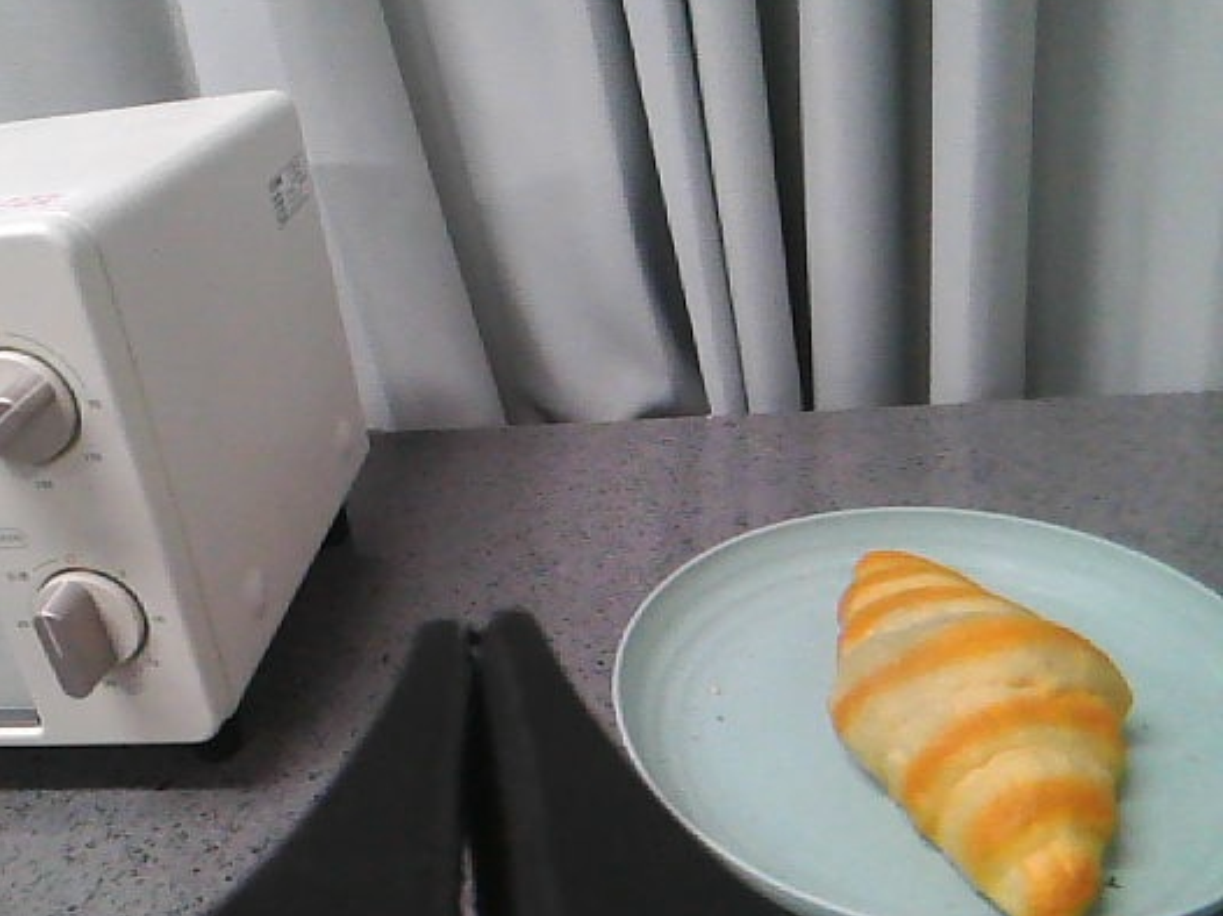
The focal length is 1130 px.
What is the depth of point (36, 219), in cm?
32.2
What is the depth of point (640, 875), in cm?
7.0
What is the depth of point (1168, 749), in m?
0.348
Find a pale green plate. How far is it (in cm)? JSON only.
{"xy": [735, 719], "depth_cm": 39.2}
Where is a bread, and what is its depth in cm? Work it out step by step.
Pixel: (984, 724)
Endpoints: (925, 837), (1036, 615)
Span in the image = √((1036 − 925)² + (837 − 615)²) = 248 px
Actual span ≈ 7.3 cm
Depth = focal length × actual span / span in the image = 1130 × 7.3 / 248 = 33.3 cm
